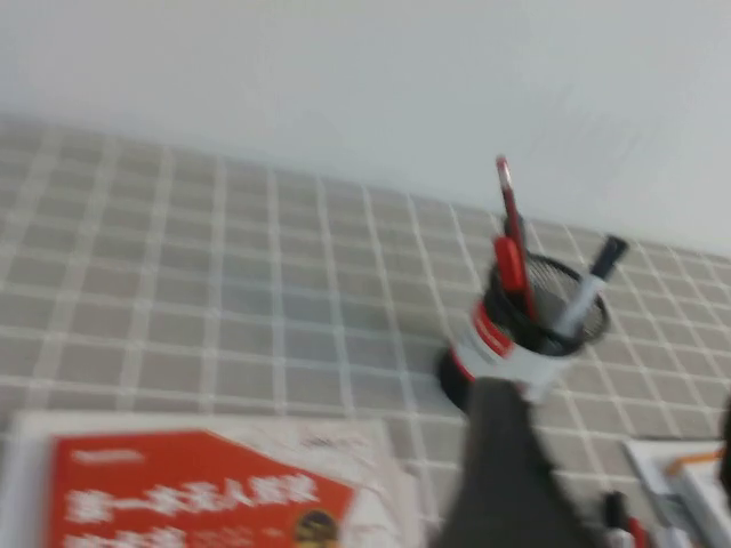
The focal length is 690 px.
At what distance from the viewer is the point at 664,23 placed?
2.101 feet

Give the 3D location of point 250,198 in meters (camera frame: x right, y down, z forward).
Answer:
(-0.099, -0.079, 0.637)

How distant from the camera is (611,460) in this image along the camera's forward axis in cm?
52.1

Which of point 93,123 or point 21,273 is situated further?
point 93,123

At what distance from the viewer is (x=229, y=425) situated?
0.397 metres

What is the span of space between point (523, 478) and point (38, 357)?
41.3cm

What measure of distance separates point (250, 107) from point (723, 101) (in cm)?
47.4

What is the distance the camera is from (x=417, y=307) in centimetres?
58.8

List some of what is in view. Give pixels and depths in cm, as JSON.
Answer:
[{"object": "pen holder", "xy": [514, 343], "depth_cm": 45.5}]

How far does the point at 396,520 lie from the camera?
1.272 ft

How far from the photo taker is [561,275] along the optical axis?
19.91 inches

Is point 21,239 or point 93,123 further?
point 93,123

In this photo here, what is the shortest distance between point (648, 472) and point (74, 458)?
399 mm

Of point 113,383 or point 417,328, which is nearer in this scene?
point 113,383

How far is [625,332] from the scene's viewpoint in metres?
0.656

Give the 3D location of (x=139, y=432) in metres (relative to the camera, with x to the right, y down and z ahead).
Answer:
(-0.119, 0.081, 0.379)

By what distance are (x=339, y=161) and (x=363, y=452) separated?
0.365 metres

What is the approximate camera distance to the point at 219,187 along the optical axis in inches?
25.03
